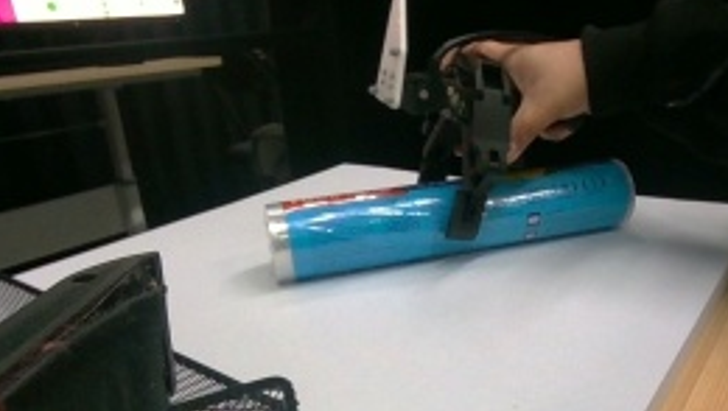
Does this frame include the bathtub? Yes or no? No
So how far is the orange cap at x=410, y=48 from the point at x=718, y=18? I'd need a view that shows the orange cap, and this one doesn't.
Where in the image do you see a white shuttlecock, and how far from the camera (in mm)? I can't find the white shuttlecock in this picture.
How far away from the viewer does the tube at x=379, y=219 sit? The distance from the camera to the tube at x=379, y=219 is 461 millimetres.
